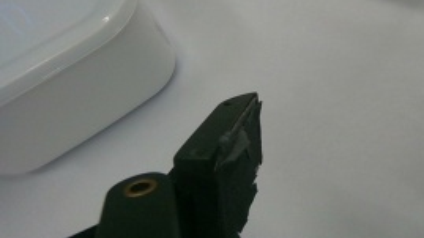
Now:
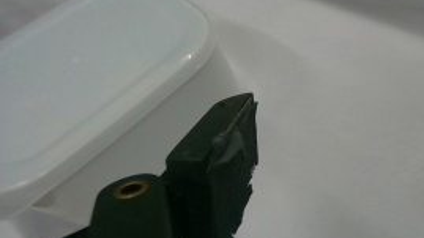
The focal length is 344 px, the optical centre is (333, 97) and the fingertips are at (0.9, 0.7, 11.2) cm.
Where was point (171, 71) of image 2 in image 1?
[88, 32]
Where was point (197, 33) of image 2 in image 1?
out of view
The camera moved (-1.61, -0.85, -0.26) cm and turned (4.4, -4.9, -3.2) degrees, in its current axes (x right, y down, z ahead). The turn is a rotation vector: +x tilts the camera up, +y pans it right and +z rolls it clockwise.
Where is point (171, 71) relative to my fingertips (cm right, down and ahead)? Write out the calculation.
In image 1: (88, 32)
Lens distortion: small
Corrected for the turn = (88, 32) rotated by (-4.4, 4.9, 3.2) degrees = (135, 50)
Parallax in x = 135 - 171 = -36 px
Pixels from centre = 135 - 333 = -198 px
Depth = (focal length * move right - pixels from centre * move ahead) / parallax = (344 * (-1.61) - (-198) * (-0.26)) / (-36) = (-553.84 - 51.48) / (-36) = -605.32 / (-36) = 16.8 cm
Right of the camera = (x - centre x) * depth / focal length = (171 - 333) * 16.8 / 344 = -7.9 cm
Down from the camera = (y - centre y) * depth / focal length = (71 - 97) * 16.8 / 344 = -1.3 cm
From the fingertips = (right, down, depth) - fingertips = (-7.9, -1.3, 16.8) - (0.9, 0.7, 11.2) = (-8.8, -2.0, 5.6) cm
Would closing now pinch that exact spot? no
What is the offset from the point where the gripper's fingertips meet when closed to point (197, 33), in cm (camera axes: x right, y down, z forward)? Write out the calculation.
In image 1: out of view, so can't triangulate
Depth by eye ~ 17.3 cm
Right of the camera = (x - centre x) * depth / focal length = (197 - 333) * 17.3 / 344 = -6.8 cm
Down from the camera = (y - centre y) * depth / focal length = (33 - 97) * 17.3 / 344 = -3.2 cm
From the fingertips = (right, down, depth) - fingertips = (-6.8, -3.2, 17.3) - (0.9, 0.7, 11.2) = (-7.7, -3.9, 6.1) cm
Would closing now pinch that exact spot? no
